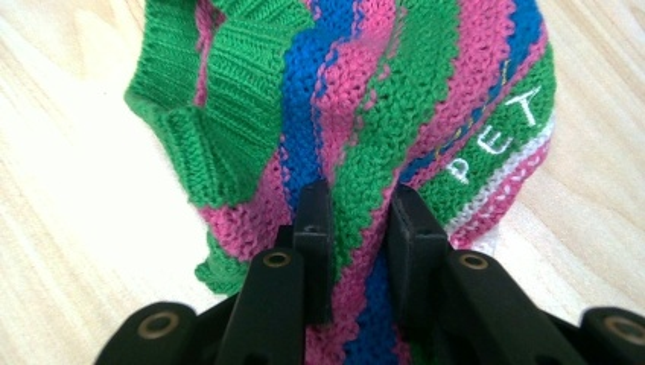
Find the depth of the sweater near (381, 84). Use centimeters. No need to be exact. Leave out the unit.
Answer: 8
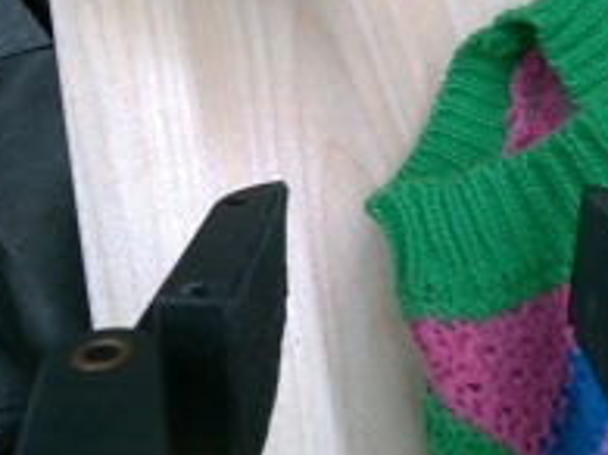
Find the depth of the green brim near (516, 197). Use centimeters. No need to be exact. Leave out the unit.
Answer: 11
